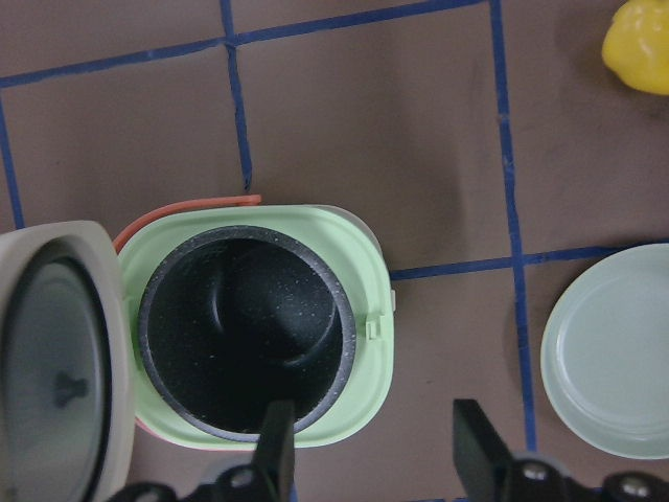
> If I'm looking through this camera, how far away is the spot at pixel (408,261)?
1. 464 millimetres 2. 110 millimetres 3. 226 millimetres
1
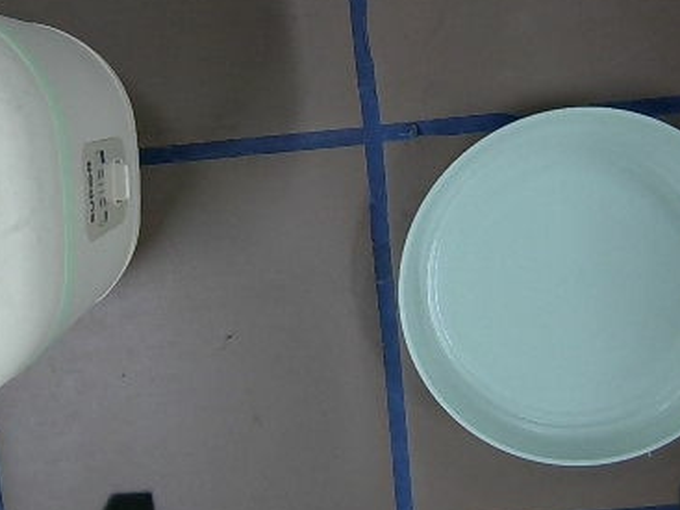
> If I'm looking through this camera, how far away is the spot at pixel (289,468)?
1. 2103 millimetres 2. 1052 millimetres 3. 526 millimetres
3
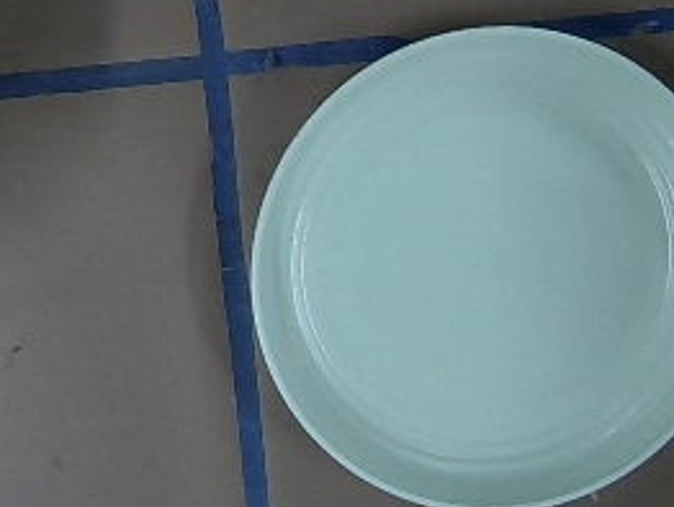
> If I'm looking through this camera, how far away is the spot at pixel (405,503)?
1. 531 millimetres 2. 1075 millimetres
1
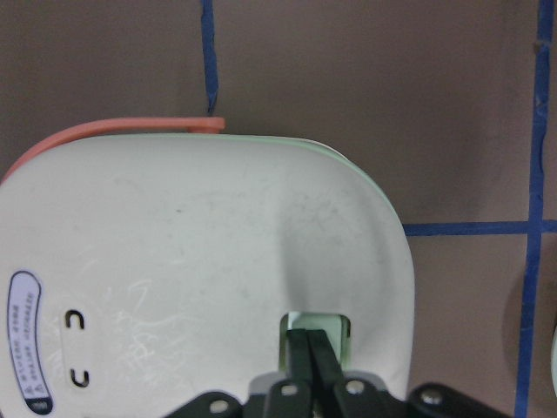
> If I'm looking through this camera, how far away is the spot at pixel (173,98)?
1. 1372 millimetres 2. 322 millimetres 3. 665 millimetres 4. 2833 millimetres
2
